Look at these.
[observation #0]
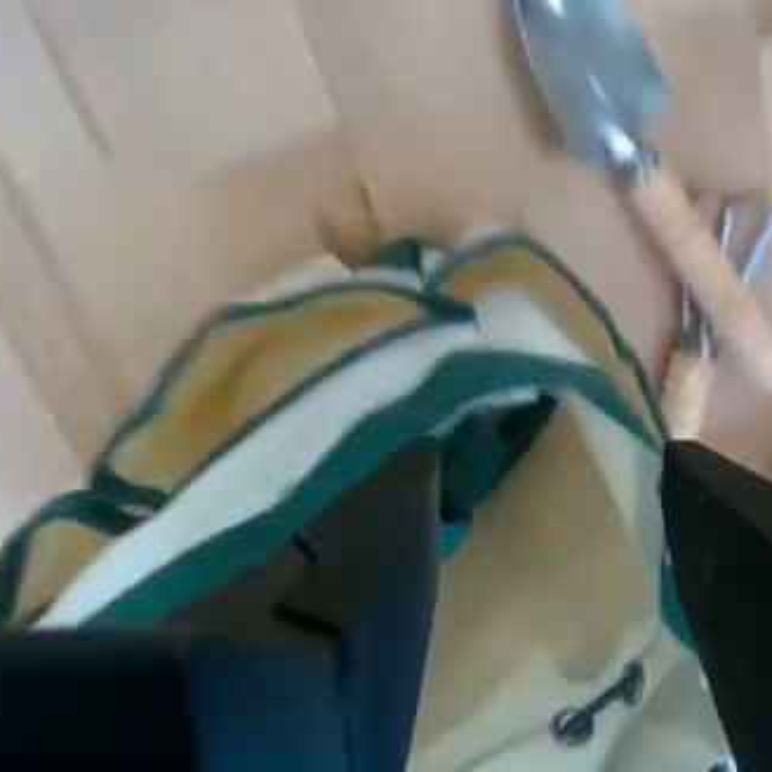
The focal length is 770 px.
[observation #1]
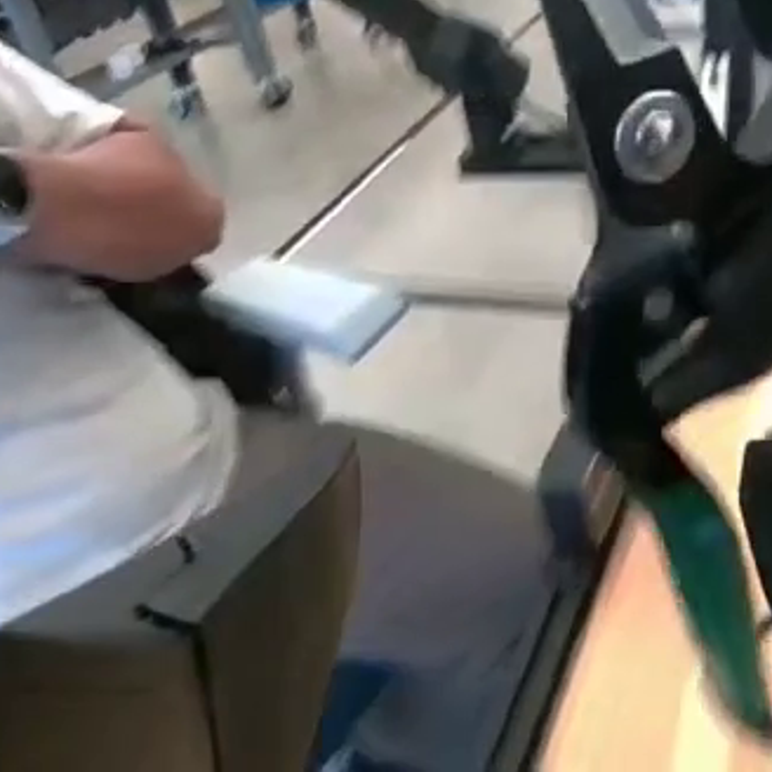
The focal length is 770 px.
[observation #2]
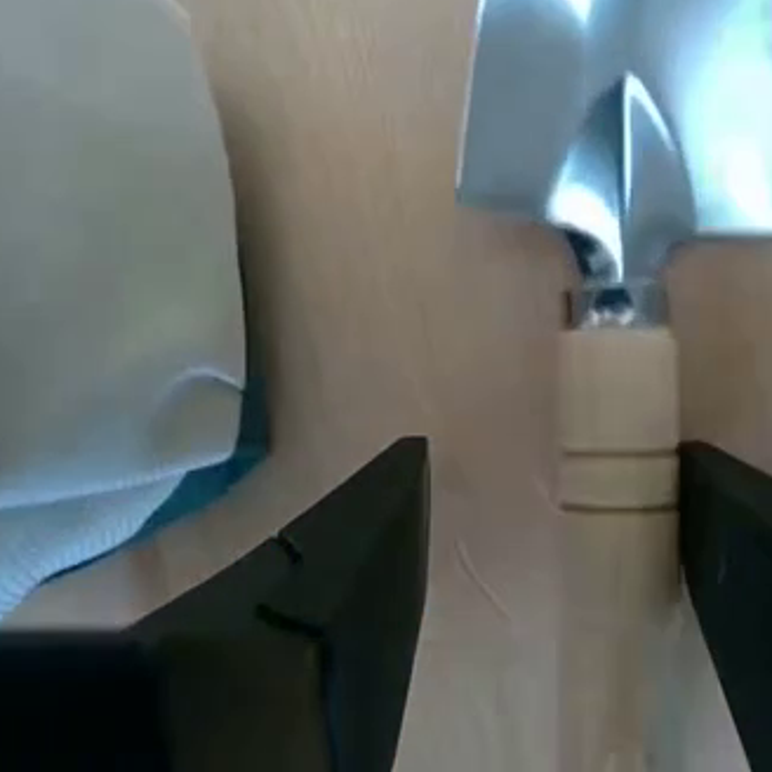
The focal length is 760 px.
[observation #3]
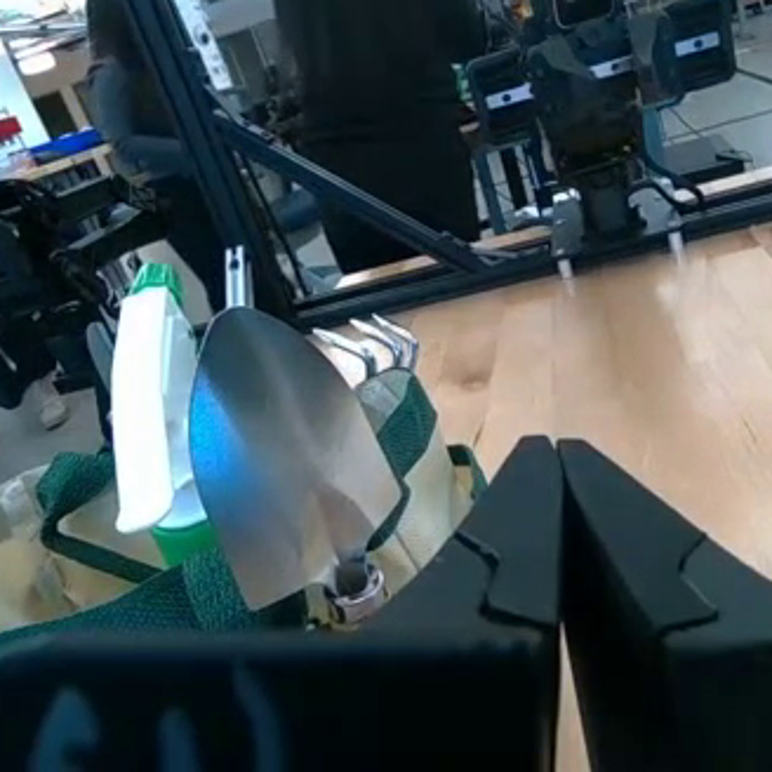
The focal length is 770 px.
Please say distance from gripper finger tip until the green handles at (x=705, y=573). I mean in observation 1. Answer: 2.7 cm
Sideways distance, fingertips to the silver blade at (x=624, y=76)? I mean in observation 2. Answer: 0.8 cm right
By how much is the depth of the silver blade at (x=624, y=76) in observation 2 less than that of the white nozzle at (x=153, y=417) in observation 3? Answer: 9.3 cm
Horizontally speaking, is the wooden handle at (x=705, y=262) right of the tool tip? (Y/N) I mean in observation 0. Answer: Y
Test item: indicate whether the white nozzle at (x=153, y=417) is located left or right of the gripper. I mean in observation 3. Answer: left
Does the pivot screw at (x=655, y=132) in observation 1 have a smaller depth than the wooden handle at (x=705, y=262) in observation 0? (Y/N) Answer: Y
